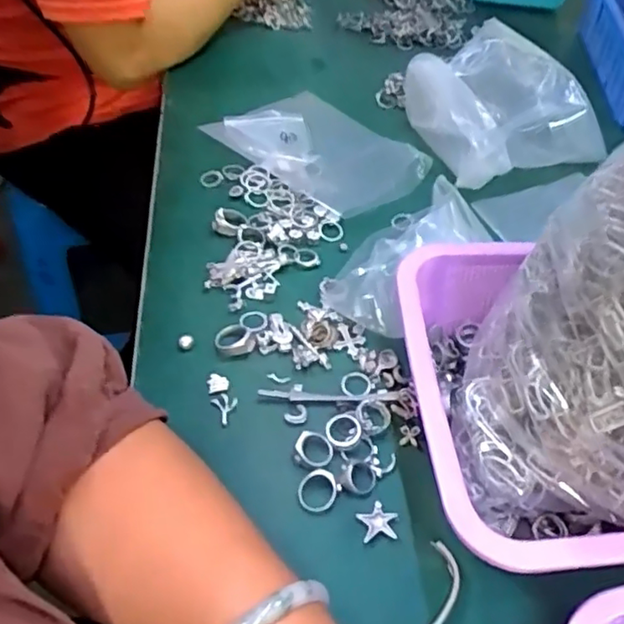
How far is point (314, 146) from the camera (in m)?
0.587
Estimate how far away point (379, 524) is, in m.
0.363
